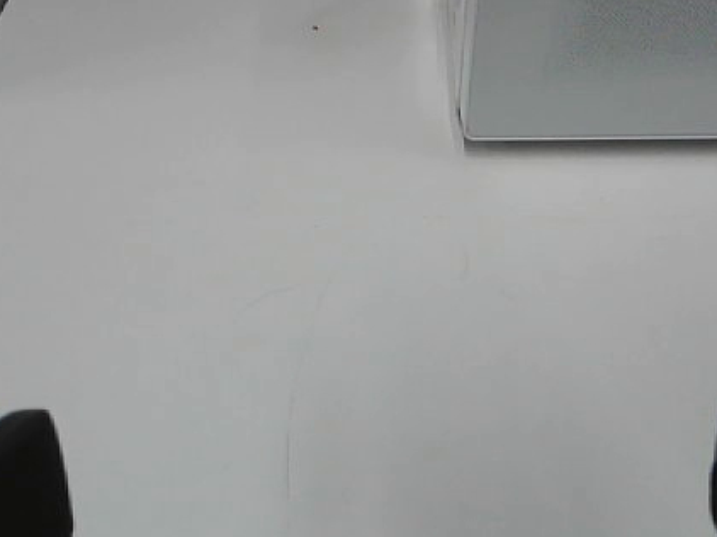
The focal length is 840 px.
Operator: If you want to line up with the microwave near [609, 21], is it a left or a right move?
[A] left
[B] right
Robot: B
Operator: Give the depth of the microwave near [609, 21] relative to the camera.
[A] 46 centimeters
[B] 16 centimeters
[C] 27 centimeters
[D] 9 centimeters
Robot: A
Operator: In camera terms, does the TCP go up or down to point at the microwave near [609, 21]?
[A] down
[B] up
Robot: B
